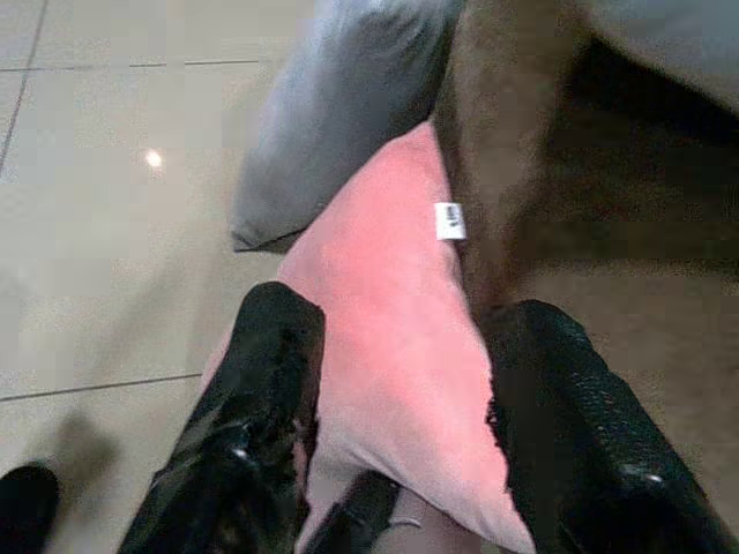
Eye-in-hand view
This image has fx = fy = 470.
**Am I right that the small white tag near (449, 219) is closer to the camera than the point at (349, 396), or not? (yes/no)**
No

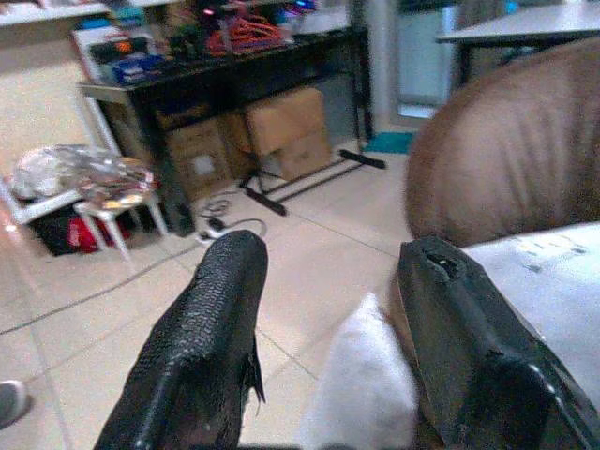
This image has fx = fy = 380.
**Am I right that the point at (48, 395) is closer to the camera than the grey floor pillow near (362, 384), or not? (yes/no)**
No

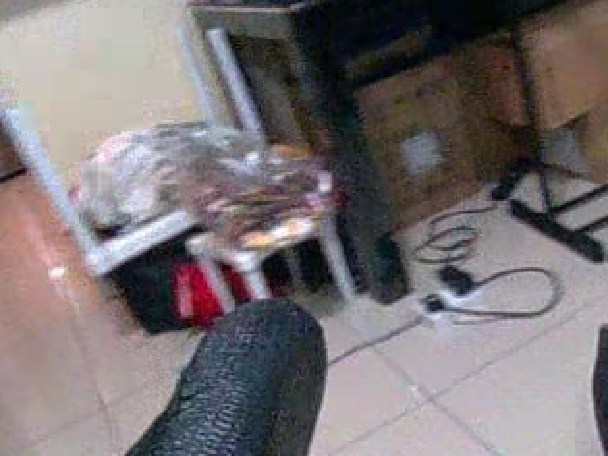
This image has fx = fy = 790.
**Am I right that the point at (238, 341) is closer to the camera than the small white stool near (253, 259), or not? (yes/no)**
Yes

